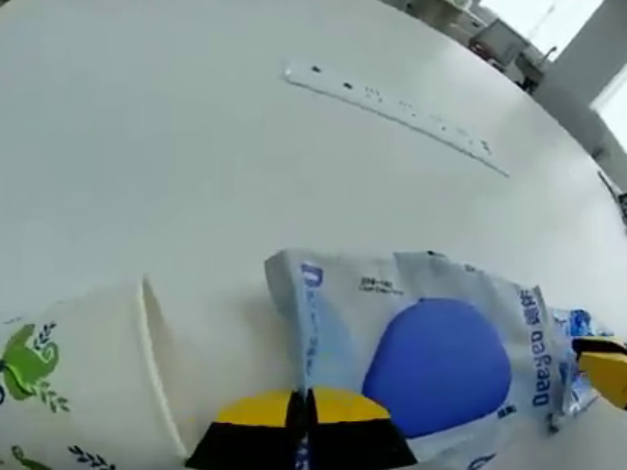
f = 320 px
| depth at the surface at (148, 155) | 7 in |
| the surface at (137, 204) / the surface at (493, 44) distance | 120 in |
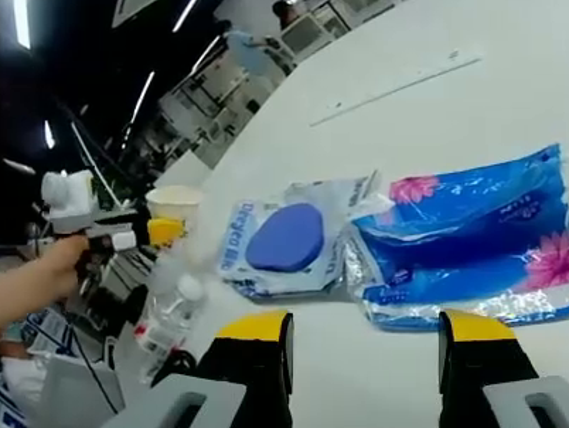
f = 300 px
| depth at the surface at (487, 16) | 11 in |
| the surface at (184, 6) / the surface at (487, 16) distance | 204 in |
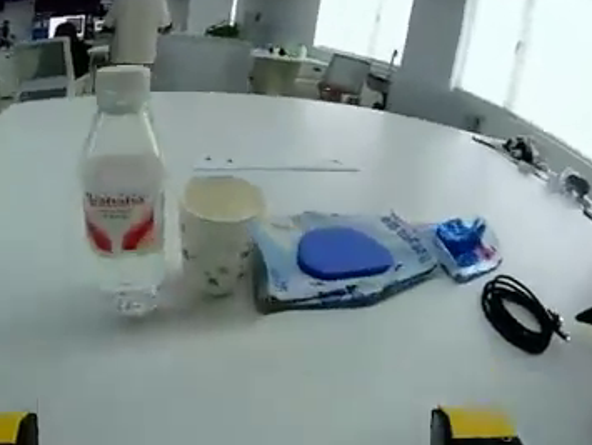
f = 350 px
| depth at the surface at (105, 382) | 7 in |
| the surface at (105, 382) / the surface at (35, 170) distance | 15 in |
